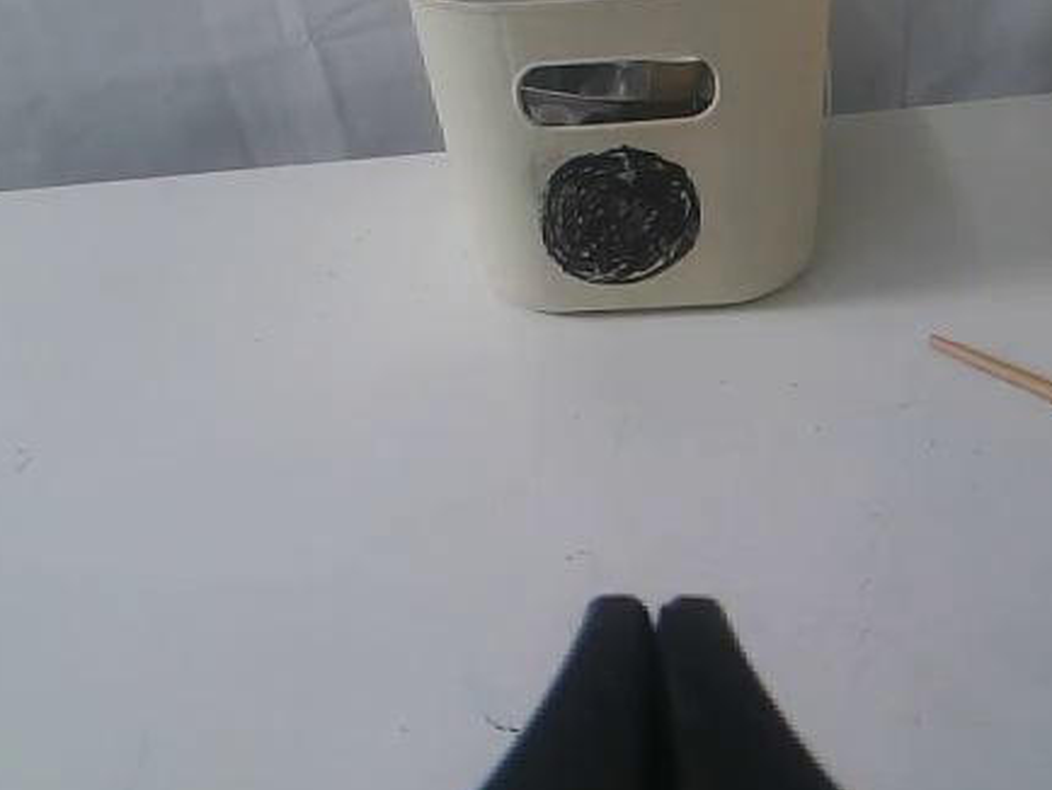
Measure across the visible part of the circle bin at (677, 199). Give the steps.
Actual size ≈ 15.7 cm
Opposite edges: (434, 100), (824, 76)
Size in pixels = √((824 - 434)² + (100 - 76)²) = 391 px
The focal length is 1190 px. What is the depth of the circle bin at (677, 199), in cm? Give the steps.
Depth = focal length · actual size / size in pixels = 1190 · 15.7 / 391 = 47.8 cm
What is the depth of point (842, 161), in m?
0.656
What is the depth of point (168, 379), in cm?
51.9
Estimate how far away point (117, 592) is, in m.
0.401
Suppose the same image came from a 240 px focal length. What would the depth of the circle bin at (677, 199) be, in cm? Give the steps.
Depth = focal length · actual size / size in pixels = 240 · 15.7 / 391 = 9.6 cm
